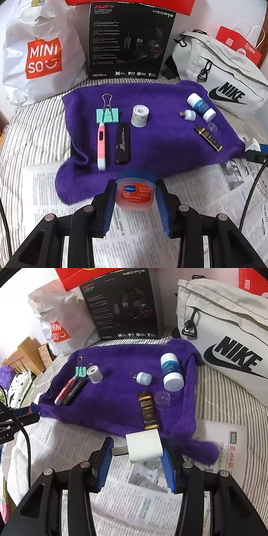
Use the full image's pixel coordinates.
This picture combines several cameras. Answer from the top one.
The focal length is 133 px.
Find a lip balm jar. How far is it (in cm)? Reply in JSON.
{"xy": [134, 193], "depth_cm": 10.5}
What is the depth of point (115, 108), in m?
0.24
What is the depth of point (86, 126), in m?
0.23
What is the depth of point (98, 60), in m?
0.28
